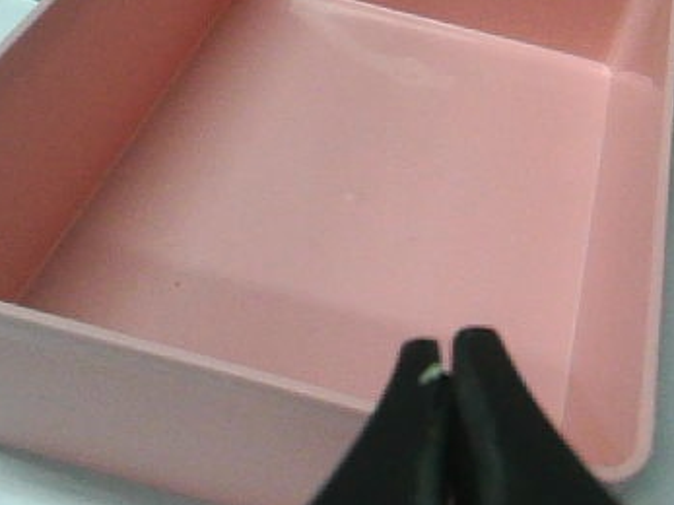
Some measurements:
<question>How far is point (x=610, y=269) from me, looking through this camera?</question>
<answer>37 cm</answer>
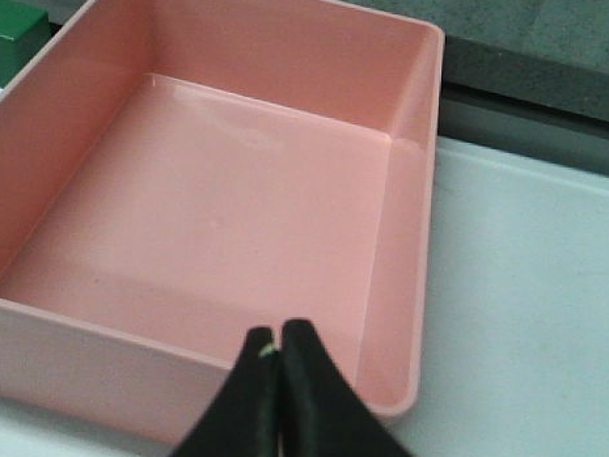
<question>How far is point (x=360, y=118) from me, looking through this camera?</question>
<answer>54 cm</answer>
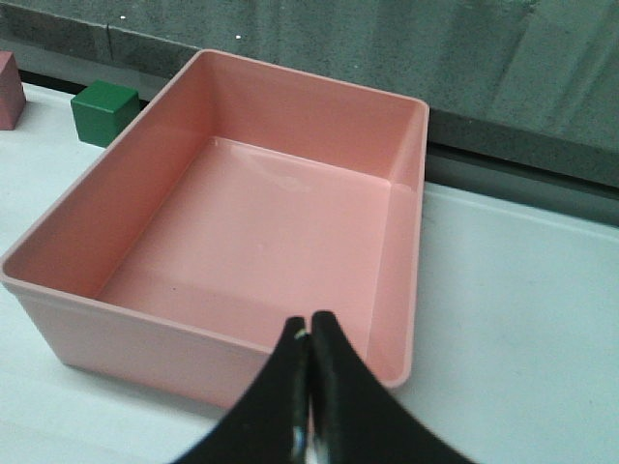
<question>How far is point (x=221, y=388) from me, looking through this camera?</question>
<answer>30 cm</answer>
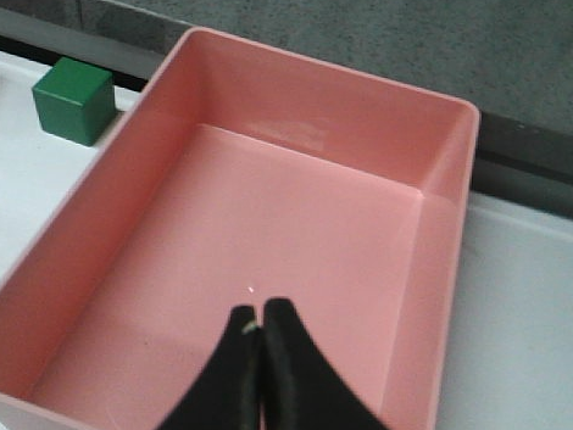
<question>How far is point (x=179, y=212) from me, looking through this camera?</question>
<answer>48 cm</answer>
